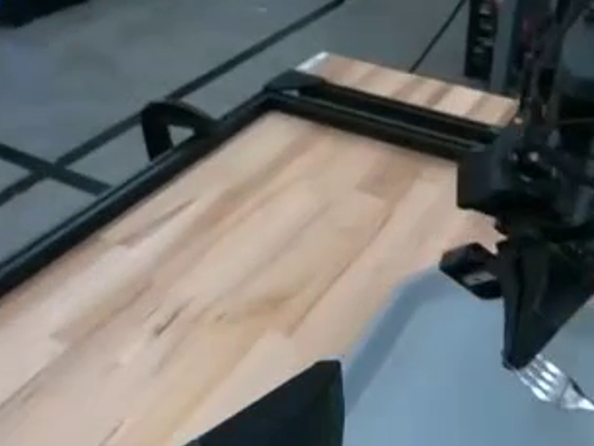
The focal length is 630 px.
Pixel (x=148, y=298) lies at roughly 60.5 cm from the camera.
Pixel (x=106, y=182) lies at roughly 244.5 cm from the camera.
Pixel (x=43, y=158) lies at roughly 259.9 cm from the camera.
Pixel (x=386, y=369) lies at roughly 50.9 cm from the camera.
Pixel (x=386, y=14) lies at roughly 365.8 cm from the camera.
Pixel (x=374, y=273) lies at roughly 60.7 cm from the camera.
